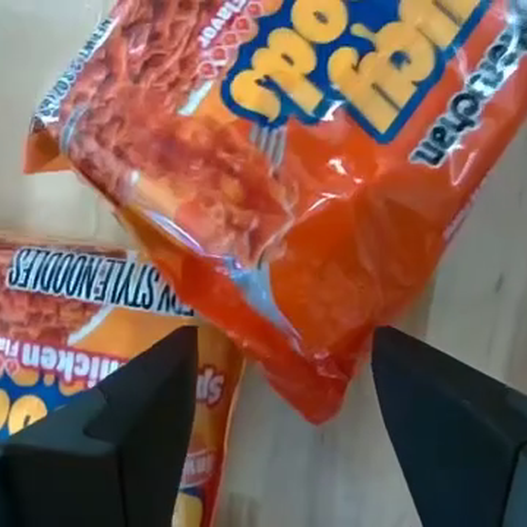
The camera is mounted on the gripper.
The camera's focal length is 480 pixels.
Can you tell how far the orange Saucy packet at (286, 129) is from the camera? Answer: 110 millimeters.
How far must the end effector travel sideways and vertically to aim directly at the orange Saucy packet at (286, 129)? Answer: Left by 2 millimeters and up by 48 millimeters.
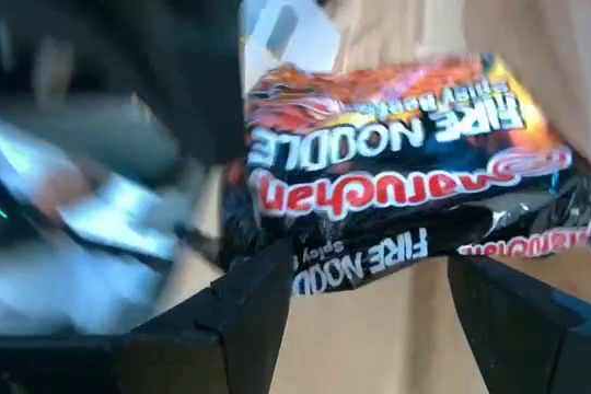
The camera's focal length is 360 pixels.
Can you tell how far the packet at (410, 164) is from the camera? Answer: 109 millimeters.
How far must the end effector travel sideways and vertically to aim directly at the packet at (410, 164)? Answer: Right by 12 millimeters and up by 27 millimeters.
